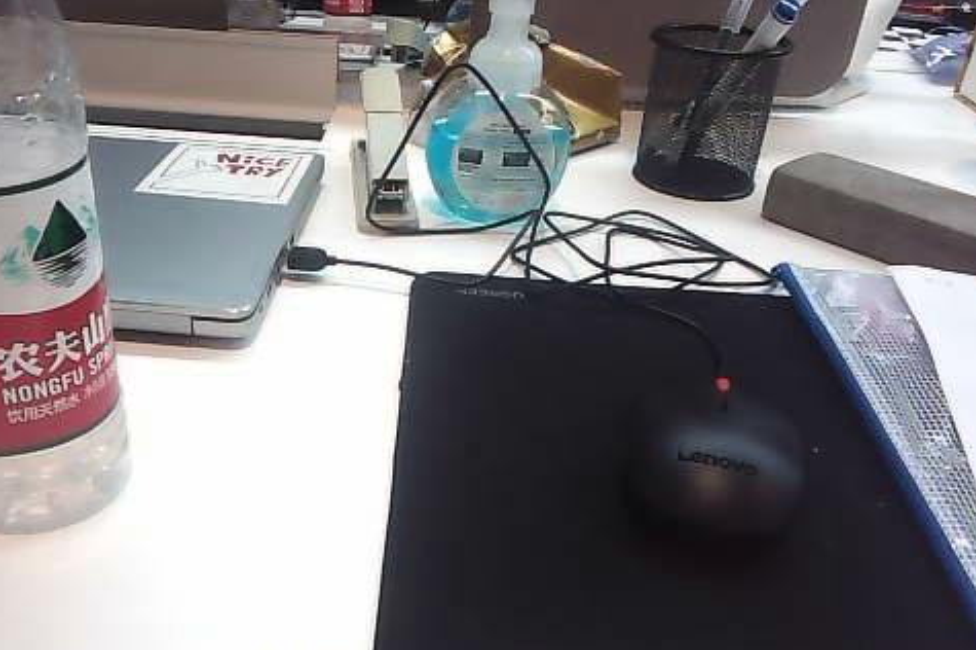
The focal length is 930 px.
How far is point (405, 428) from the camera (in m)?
0.391
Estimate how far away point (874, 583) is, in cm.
32.4
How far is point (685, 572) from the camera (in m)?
0.324
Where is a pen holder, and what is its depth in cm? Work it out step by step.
Position in the image: (707, 107)
Edge pixels: (691, 199), (720, 43)
Apparent span = √((720 - 691)² + (199 - 43)²) = 159 px
Real span ≈ 10.2 cm
Depth = focal length × real span / apparent span = 930 × 10.2 / 159 = 59.7 cm
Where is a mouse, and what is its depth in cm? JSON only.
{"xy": [718, 461], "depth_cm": 33.0}
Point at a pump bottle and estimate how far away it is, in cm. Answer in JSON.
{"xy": [492, 136], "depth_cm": 55.6}
